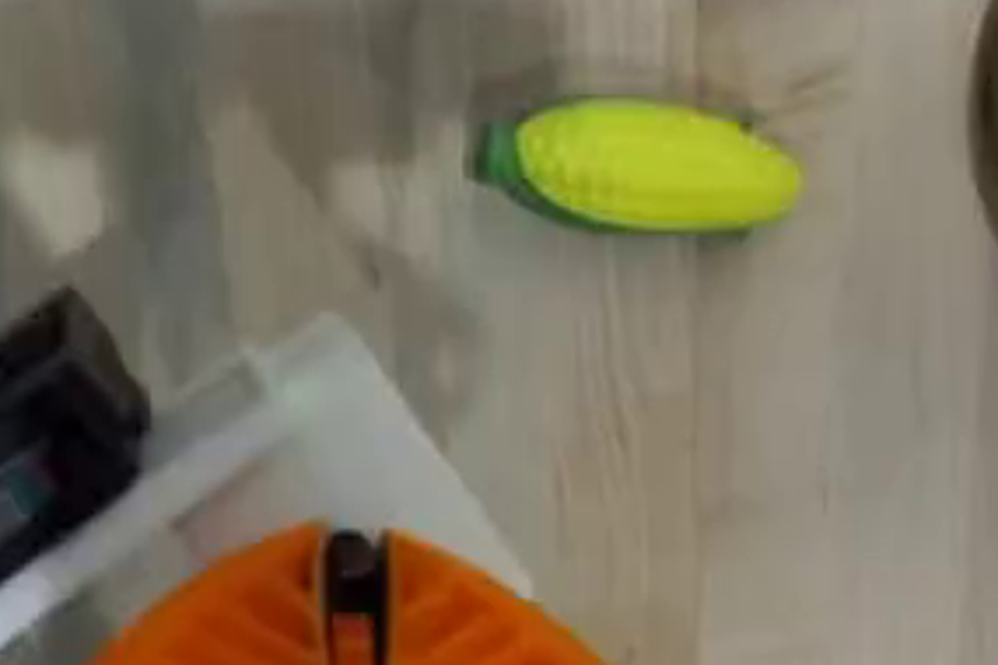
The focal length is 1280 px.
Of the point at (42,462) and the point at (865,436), the point at (42,462) is higher.
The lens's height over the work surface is 367 mm.
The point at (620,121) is 27 mm above the work surface.
